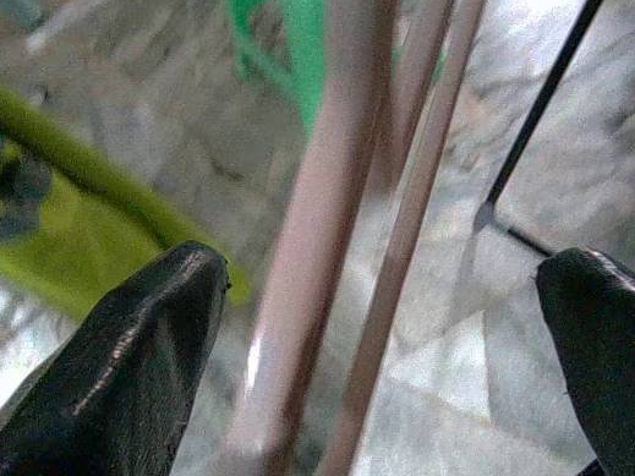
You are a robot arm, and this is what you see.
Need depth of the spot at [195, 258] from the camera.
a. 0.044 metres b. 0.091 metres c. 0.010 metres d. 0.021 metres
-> b. 0.091 metres
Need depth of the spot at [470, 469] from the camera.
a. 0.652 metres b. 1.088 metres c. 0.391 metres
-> a. 0.652 metres
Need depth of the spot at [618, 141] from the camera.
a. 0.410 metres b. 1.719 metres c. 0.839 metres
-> c. 0.839 metres
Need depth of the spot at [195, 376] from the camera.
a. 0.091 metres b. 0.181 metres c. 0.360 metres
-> a. 0.091 metres
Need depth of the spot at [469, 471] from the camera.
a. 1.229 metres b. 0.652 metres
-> b. 0.652 metres
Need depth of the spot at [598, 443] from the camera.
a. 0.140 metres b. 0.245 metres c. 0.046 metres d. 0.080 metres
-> d. 0.080 metres
